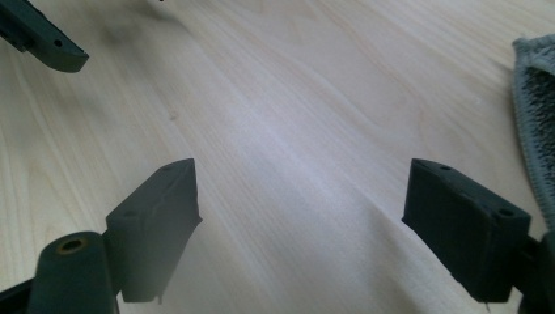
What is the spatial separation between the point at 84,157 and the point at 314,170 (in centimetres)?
12.7

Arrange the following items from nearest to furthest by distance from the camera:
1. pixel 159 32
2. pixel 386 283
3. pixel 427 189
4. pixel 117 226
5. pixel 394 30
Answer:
pixel 117 226 → pixel 427 189 → pixel 386 283 → pixel 394 30 → pixel 159 32

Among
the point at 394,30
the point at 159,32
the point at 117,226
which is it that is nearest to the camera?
the point at 117,226

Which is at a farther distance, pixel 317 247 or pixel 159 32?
pixel 159 32

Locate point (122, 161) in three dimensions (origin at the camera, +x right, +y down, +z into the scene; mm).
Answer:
(-84, 3, 153)

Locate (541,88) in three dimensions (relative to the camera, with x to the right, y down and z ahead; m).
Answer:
(0.119, -0.031, 0.127)

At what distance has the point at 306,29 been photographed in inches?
7.11

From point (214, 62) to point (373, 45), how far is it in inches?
3.84

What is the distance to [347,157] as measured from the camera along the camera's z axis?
14.0 cm

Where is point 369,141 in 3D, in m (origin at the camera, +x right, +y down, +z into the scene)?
(0.046, -0.007, 0.142)

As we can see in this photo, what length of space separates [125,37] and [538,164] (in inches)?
9.73

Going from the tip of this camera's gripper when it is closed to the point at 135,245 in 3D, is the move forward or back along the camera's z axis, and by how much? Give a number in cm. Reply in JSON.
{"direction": "back", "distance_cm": 5.0}

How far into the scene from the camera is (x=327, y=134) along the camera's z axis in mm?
146

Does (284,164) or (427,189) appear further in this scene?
(284,164)

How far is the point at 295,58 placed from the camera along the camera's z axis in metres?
0.171

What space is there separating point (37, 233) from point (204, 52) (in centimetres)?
13.4

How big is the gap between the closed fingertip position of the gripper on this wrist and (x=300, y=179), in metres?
0.025

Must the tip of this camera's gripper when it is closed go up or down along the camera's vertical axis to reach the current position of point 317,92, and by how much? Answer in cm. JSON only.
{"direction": "up", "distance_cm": 4.2}

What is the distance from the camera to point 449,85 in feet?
0.495

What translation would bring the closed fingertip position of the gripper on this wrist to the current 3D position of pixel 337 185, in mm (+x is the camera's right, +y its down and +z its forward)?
(19, 7, 22)

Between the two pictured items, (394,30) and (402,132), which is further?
(394,30)

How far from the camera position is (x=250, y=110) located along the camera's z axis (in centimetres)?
15.8

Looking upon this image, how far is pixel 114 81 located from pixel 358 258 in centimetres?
17.5

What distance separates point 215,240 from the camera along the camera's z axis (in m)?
0.130

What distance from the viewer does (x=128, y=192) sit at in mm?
145

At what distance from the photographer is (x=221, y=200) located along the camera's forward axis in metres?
0.137

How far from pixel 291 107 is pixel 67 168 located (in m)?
0.127
